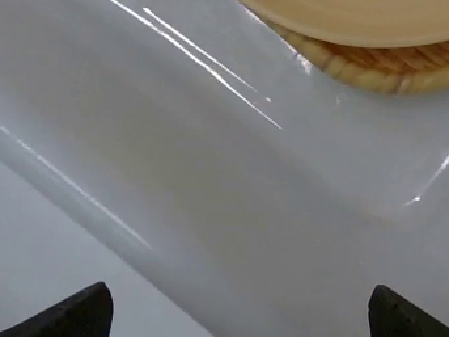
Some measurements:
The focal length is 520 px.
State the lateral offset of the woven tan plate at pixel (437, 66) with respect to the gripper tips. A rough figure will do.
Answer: right 3 in
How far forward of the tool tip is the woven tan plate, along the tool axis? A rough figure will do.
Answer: 4 in
